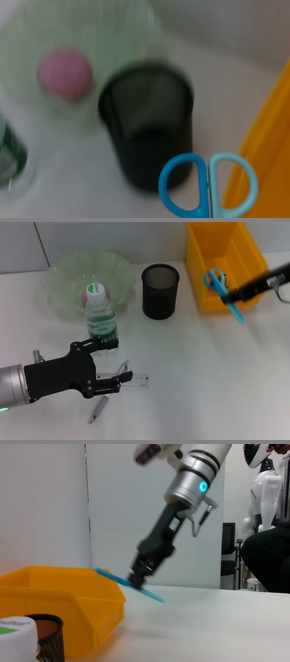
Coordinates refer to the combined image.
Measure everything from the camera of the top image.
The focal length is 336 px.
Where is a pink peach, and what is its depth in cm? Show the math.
Location: (64, 75)
Endpoints: (39, 62), (92, 85)
Apparent size = √((92 - 39)² + (85 - 62)²) = 58 px
Real size ≈ 6.8 cm
Distance = focal length × real size / apparent size = 336 × 6.8 / 58 = 39.4 cm
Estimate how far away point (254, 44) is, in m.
0.403
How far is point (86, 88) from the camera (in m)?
0.411
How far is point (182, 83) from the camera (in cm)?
29.6
